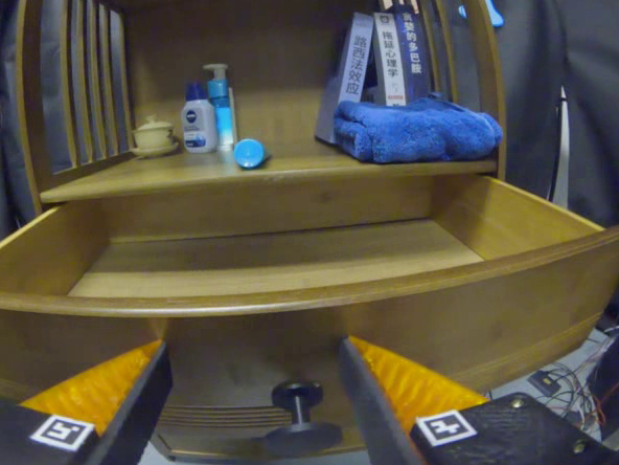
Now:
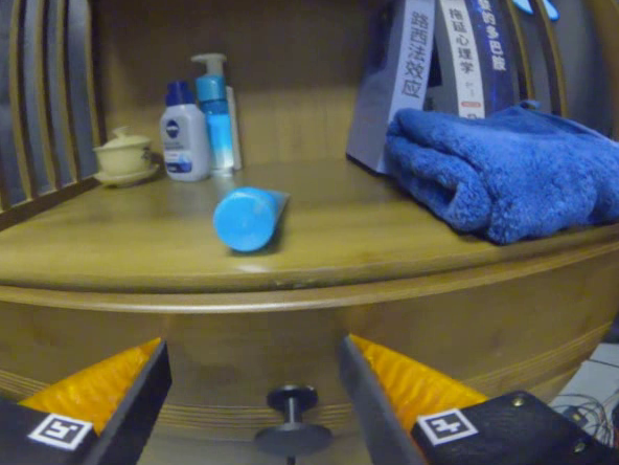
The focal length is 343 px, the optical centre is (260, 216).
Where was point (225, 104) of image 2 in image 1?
[227, 99]
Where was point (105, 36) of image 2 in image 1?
[133, 45]
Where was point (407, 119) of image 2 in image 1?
[342, 106]
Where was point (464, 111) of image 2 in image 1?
[390, 102]
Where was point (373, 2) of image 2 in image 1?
[336, 24]
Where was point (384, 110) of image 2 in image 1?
[334, 103]
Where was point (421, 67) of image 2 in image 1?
[359, 74]
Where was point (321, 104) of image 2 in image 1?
[296, 100]
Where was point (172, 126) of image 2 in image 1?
[190, 114]
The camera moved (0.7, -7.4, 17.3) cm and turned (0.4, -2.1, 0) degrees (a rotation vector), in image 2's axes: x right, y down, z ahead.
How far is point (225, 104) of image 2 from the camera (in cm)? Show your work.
Same point in image 1: (227, 99)
Lens distortion: too large to triangulate
Depth: about 40.1 cm
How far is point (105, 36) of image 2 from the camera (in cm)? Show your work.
Same point in image 1: (133, 45)
Lens distortion: too large to triangulate
Depth: about 42.7 cm
